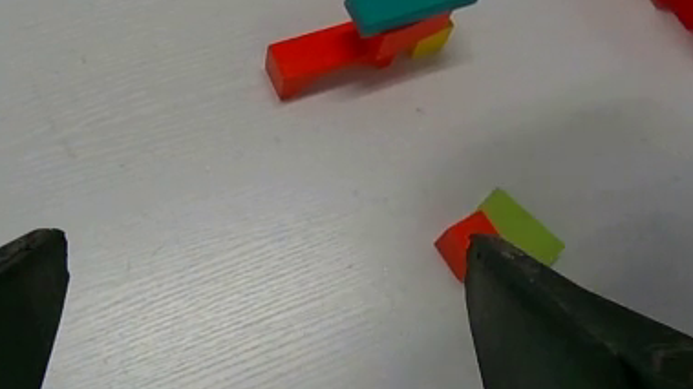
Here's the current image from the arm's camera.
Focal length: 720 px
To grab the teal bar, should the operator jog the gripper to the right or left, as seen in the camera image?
Right

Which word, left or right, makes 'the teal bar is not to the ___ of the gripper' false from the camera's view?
Right

